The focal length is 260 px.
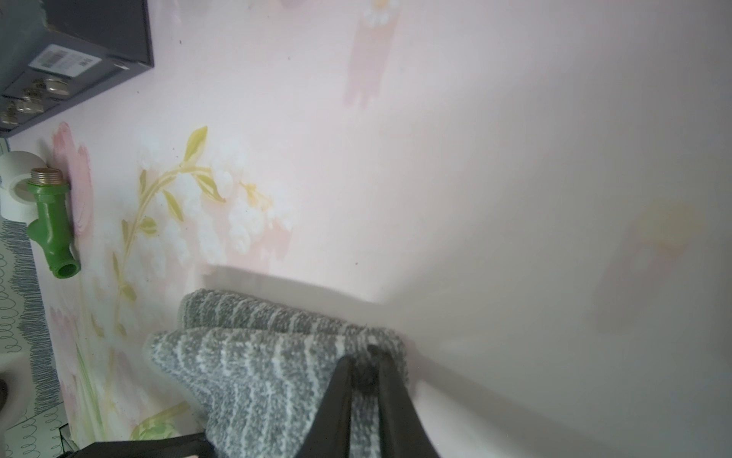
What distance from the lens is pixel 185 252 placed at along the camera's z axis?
0.172 meters

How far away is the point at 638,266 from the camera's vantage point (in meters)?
0.068

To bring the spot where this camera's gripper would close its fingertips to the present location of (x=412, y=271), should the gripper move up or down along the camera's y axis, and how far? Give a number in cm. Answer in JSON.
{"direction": "up", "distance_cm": 3.5}

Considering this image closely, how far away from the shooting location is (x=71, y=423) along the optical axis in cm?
35.9

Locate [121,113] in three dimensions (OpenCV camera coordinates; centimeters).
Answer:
(-18.6, -8.2, 19.8)

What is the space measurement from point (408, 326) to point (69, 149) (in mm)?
370

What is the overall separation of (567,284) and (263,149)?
0.132 meters

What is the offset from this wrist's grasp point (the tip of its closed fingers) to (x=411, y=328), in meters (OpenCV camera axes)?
(0.019, -0.014, 0.004)

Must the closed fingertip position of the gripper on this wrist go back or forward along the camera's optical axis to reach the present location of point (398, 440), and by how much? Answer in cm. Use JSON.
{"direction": "back", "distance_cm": 3.5}

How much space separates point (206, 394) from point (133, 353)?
146mm

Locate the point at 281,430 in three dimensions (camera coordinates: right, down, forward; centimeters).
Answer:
(-3.7, 8.8, 11.8)

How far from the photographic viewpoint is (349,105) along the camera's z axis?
0.103 m

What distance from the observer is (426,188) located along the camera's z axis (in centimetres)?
9.2

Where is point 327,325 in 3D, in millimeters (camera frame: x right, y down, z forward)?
(-15, 40, 112)

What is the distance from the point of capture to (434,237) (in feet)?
0.302

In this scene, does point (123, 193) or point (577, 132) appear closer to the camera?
point (577, 132)

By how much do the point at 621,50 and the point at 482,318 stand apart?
79mm

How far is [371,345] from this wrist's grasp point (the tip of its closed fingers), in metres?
0.009

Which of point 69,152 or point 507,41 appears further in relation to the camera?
point 69,152

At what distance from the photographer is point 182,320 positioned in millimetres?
154

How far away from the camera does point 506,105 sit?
7.8 centimetres

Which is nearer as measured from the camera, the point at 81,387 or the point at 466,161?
the point at 466,161

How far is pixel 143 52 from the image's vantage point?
0.549ft

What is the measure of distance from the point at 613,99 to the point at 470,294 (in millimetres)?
63

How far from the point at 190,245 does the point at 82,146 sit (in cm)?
19.0

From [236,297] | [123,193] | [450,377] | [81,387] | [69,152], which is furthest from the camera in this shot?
[81,387]

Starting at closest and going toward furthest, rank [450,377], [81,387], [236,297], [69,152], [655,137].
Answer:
[655,137] < [450,377] < [236,297] < [69,152] < [81,387]
